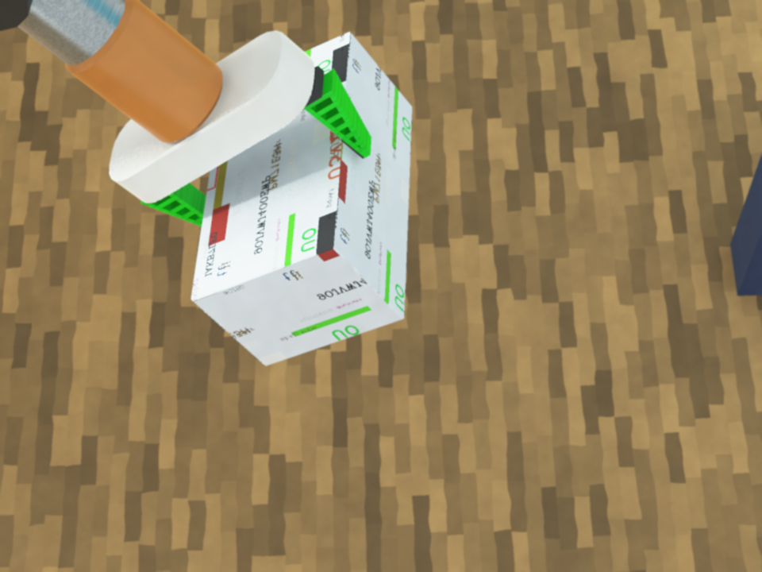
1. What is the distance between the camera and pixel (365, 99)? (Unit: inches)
34.1
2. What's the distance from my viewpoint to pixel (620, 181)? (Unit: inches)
86.3
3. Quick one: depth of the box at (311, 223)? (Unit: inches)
31.4
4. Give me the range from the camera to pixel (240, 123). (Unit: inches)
31.1
